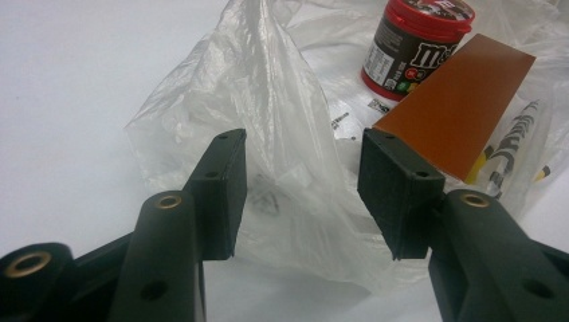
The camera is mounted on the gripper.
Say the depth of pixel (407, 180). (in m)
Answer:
0.078 m
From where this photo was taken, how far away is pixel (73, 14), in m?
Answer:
0.287 m
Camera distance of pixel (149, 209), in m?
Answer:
0.072 m
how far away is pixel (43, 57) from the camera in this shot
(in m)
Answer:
0.237 m
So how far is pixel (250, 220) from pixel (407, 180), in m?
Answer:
0.100 m
